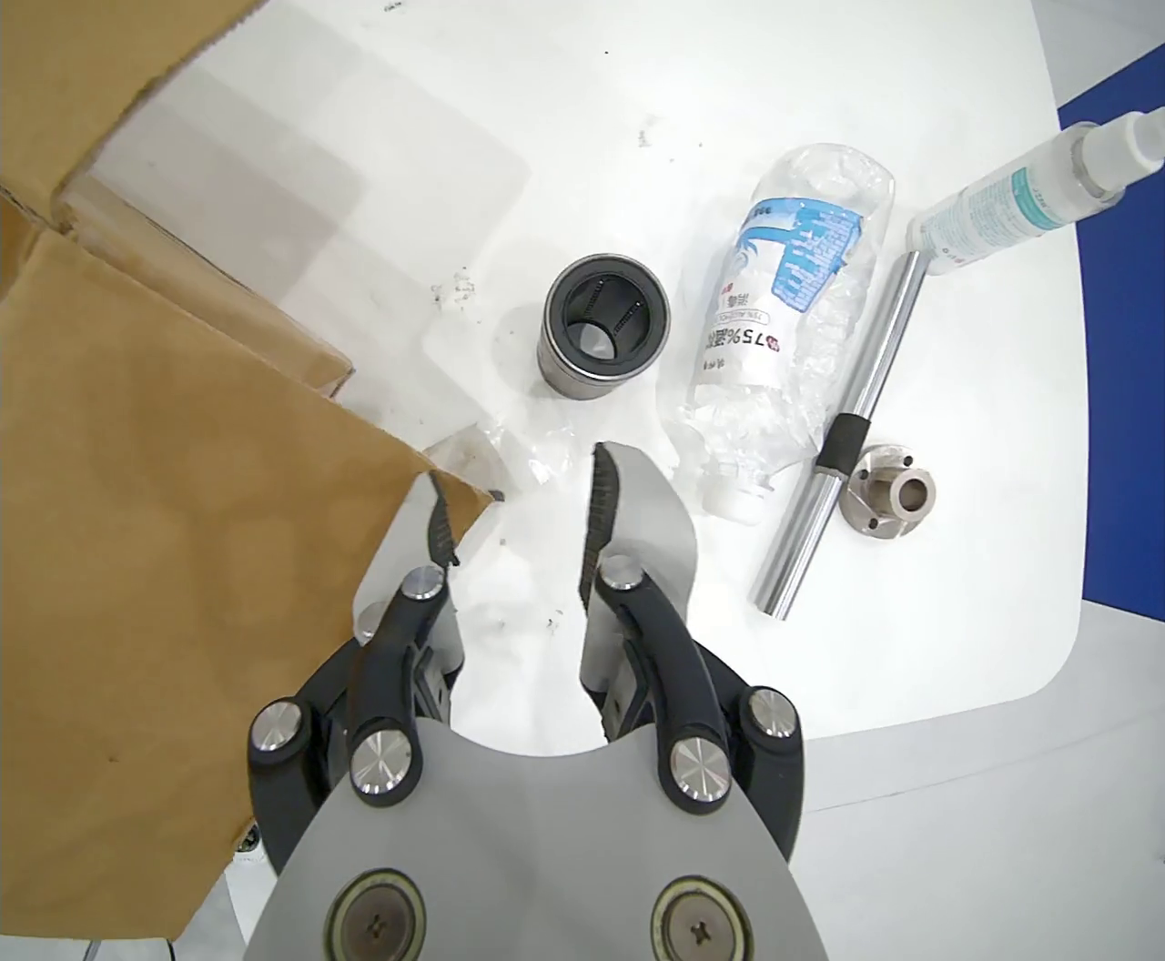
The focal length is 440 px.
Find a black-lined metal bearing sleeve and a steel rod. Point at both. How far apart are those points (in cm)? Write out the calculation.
Black-lined metal bearing sleeve: at (602, 323), depth ≈ 23.1 cm
Steel rod: at (841, 429), depth ≈ 24.6 cm
Gap in the image plane ≈ 15.0 cm
Depth gap = 24.6 − 23.1 = 1.5 cm
Distance = √(gap in the image plane² + depth gap²) = √(15.0² + 1.5²) = 15.1 cm
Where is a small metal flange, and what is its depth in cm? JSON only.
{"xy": [886, 497], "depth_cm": 24.1}
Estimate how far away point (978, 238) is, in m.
0.212
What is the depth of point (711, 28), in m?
0.243
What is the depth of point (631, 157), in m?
0.244
